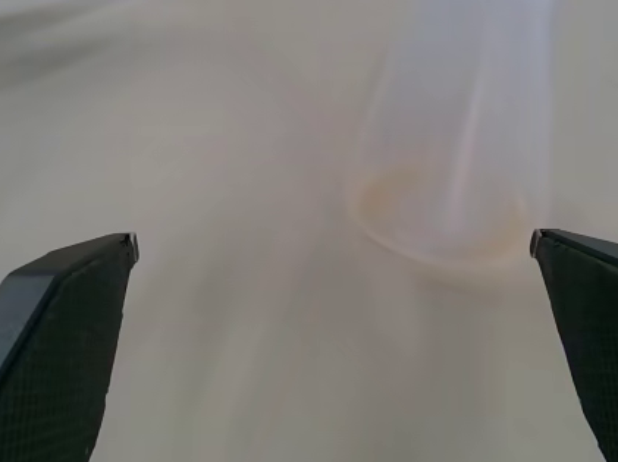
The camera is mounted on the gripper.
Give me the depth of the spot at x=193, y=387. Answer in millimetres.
It's roughly 195 millimetres from the lens.
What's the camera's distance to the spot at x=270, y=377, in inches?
It's 7.8 inches away.
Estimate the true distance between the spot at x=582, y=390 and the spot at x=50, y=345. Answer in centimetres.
It's about 7.5 centimetres.
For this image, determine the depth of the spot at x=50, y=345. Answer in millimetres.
The spot at x=50, y=345 sits about 69 millimetres away.
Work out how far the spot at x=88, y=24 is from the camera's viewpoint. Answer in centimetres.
About 43.3 centimetres from the camera.
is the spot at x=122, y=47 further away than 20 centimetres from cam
Yes
